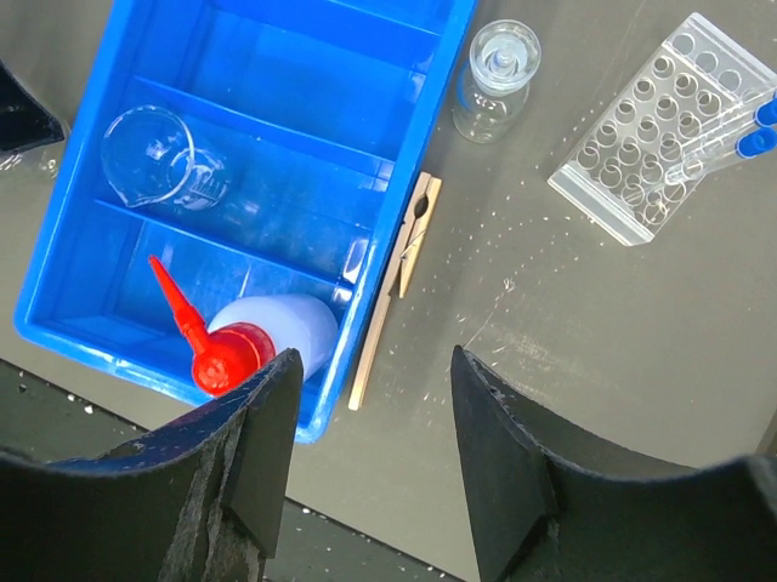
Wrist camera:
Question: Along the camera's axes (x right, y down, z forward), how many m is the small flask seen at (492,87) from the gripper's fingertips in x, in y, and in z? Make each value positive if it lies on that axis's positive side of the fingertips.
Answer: 0.061, -0.135, 0.114

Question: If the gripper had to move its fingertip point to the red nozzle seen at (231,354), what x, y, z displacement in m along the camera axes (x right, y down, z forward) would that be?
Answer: -0.065, 0.006, 0.058

